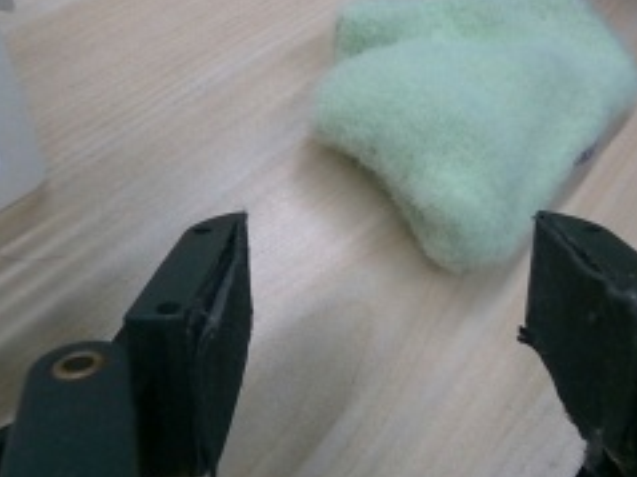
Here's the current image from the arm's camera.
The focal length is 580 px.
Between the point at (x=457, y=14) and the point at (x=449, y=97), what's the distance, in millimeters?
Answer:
39 mm
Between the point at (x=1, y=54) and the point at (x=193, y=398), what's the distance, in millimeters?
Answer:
74 mm
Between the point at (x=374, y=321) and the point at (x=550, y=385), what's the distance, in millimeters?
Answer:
47 mm
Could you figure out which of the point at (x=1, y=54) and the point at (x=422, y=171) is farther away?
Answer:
The point at (x=422, y=171)
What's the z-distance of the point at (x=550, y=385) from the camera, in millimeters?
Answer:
143 mm
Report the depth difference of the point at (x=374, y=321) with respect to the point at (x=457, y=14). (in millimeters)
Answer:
-23 mm
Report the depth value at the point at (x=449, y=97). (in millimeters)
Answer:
143 mm
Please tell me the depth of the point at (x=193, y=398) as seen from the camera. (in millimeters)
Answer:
72 mm
